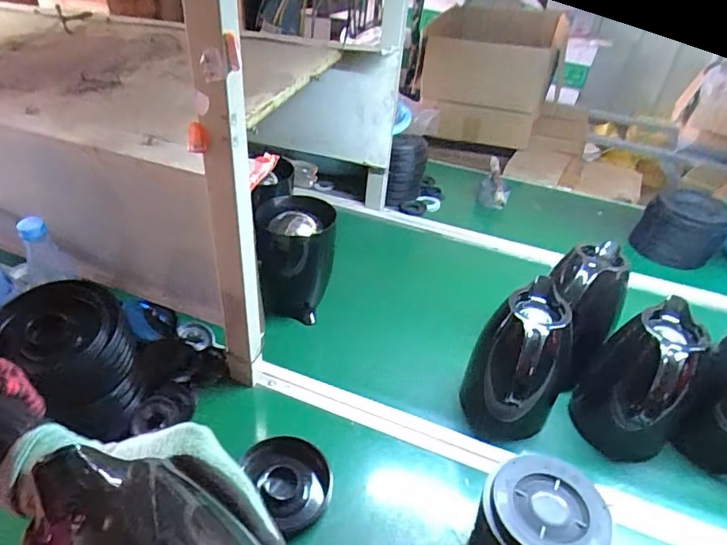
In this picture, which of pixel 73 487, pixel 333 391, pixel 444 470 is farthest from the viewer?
pixel 333 391

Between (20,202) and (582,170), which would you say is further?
(582,170)

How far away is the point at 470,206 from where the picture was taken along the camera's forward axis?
118.5 centimetres

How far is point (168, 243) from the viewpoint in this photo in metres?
0.680

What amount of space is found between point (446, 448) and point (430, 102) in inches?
45.83

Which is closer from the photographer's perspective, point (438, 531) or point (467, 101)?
point (438, 531)

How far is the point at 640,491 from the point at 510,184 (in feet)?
2.321

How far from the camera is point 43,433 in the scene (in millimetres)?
286

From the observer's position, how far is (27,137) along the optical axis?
67.6 centimetres

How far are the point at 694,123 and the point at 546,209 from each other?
1.552m

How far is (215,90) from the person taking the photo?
1.548 ft

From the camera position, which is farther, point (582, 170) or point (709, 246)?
point (582, 170)

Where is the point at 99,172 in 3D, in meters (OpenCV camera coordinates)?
(-0.355, -0.135, 0.651)

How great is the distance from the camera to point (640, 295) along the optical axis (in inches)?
36.60

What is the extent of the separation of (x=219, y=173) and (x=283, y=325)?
0.352 m

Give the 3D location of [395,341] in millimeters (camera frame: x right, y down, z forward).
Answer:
(52, 115, 835)

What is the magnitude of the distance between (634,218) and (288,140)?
0.837 metres

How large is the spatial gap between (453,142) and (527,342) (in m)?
1.168

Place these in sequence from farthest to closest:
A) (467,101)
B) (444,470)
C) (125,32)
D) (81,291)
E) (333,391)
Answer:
(467,101) > (125,32) > (333,391) > (444,470) > (81,291)

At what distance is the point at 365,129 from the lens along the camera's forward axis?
999mm

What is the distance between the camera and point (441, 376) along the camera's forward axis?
2.528 feet

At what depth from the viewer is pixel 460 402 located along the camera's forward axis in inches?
28.84

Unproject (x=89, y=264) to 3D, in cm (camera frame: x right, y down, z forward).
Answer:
(-44.8, -1.2, 79.1)
